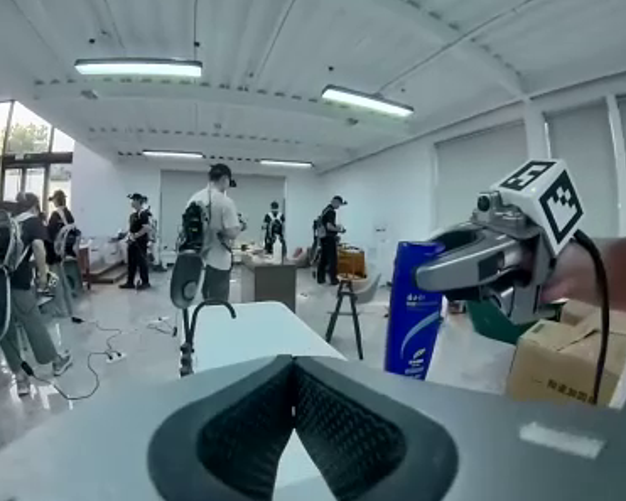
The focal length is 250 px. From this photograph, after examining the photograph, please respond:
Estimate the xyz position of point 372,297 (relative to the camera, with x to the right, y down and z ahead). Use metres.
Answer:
(0.535, 0.428, 2.282)

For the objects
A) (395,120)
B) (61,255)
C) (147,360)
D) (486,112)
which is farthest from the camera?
(395,120)

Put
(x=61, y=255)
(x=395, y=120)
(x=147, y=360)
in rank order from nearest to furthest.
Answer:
(x=147, y=360)
(x=61, y=255)
(x=395, y=120)

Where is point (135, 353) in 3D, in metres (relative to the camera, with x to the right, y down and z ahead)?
(-1.589, 0.969, 1.929)

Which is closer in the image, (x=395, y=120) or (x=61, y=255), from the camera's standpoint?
(x=61, y=255)

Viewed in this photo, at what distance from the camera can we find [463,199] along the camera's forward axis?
360.4 centimetres

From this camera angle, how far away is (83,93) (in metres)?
1.731

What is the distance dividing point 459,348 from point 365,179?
3950 millimetres

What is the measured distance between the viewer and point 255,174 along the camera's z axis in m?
4.941

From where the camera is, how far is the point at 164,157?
180.23 inches

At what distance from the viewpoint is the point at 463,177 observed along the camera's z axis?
11.688 ft

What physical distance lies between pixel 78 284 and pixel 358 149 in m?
5.475

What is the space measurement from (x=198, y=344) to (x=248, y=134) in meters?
4.216

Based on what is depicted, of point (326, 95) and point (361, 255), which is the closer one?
point (326, 95)

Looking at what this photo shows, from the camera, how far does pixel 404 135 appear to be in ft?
12.783

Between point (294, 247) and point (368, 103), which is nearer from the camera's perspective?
point (368, 103)

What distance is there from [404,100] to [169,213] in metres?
4.870

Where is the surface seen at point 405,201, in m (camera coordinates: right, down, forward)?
(1.711, -0.884, 4.528)

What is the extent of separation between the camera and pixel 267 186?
5.028 m

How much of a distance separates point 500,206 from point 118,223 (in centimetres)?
639.0

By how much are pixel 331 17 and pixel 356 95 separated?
87.8 centimetres

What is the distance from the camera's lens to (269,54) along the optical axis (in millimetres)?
2138

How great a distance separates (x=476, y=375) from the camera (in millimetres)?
1907
